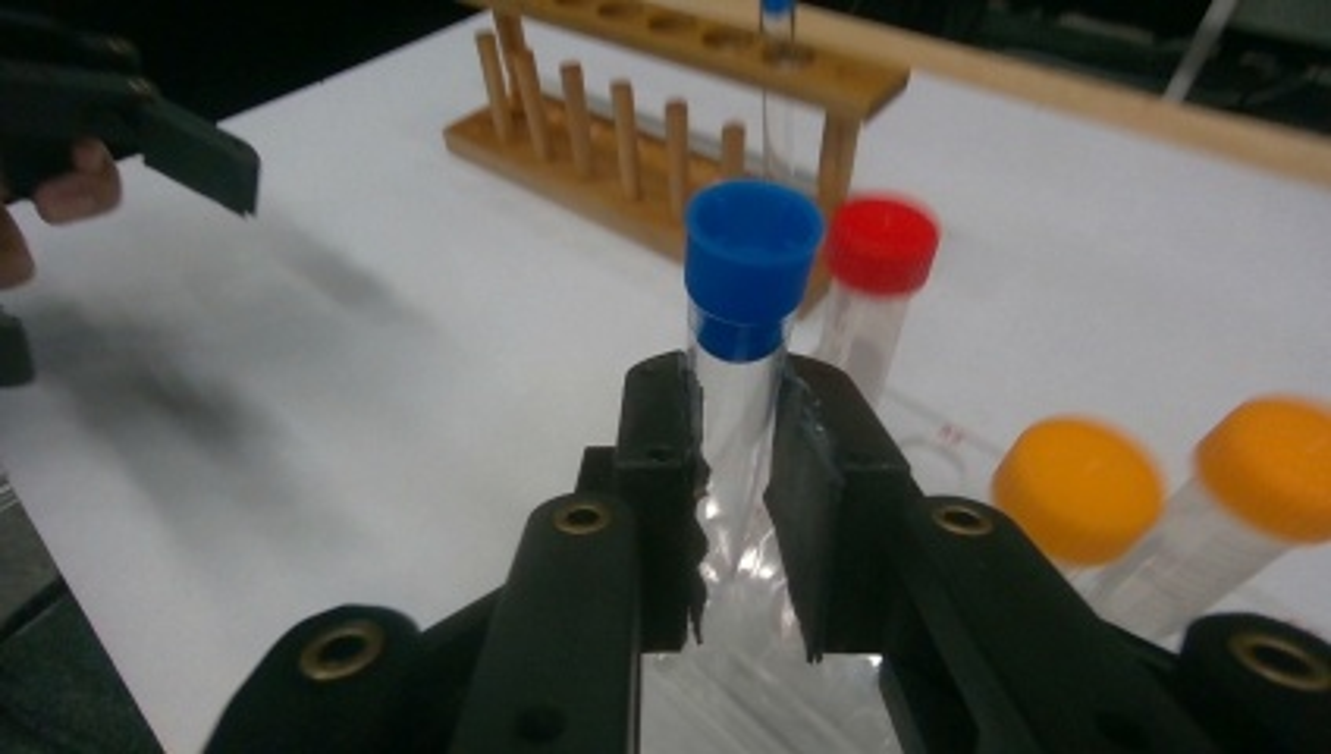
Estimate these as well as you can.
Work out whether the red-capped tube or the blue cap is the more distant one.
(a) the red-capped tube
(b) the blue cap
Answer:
a
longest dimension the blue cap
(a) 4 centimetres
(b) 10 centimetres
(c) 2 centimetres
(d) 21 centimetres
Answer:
c
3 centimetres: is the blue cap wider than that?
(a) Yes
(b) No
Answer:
b
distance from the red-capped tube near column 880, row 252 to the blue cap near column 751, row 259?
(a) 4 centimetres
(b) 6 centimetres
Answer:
b
